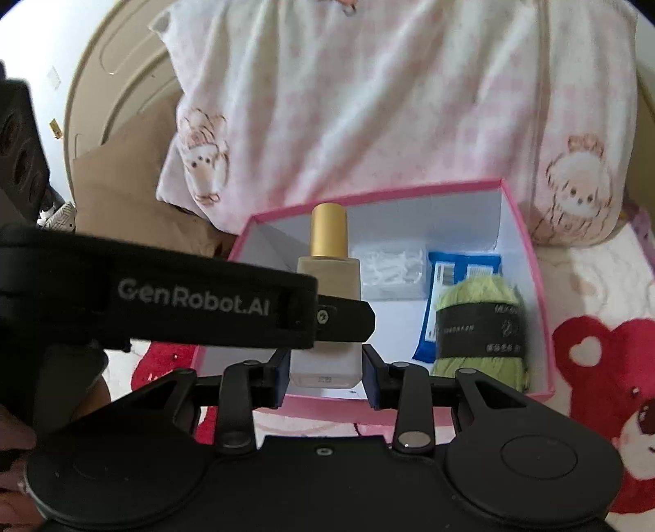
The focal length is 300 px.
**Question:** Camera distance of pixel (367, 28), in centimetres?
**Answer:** roughly 23.2 centimetres

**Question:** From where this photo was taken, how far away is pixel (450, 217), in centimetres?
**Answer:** roughly 29.5 centimetres

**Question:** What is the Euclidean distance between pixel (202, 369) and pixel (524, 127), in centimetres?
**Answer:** roughly 39.6 centimetres

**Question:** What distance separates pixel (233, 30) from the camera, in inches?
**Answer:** roughly 10.1 inches

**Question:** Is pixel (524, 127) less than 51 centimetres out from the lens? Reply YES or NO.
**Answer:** YES

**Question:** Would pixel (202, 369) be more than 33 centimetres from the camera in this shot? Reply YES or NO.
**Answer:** NO

